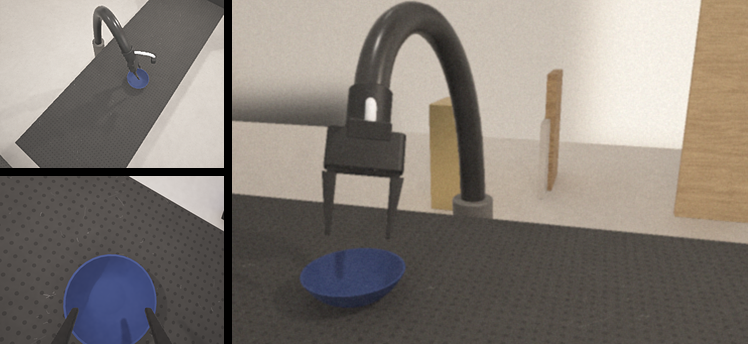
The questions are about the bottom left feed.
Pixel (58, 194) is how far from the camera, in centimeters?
approx. 24.3 centimeters

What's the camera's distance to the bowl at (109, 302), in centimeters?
approx. 22.9 centimeters

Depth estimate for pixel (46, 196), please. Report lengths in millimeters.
approx. 239 millimeters

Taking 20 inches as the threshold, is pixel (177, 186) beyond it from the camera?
yes

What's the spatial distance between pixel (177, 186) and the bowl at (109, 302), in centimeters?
approx. 140.3 centimeters

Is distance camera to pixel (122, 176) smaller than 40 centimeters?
yes

